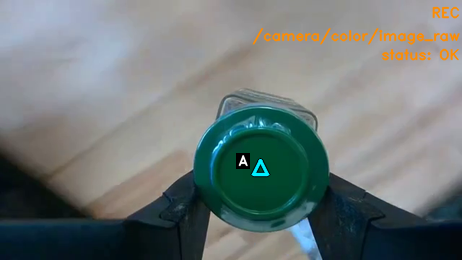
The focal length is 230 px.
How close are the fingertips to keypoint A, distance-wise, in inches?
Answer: around 1.4 inches
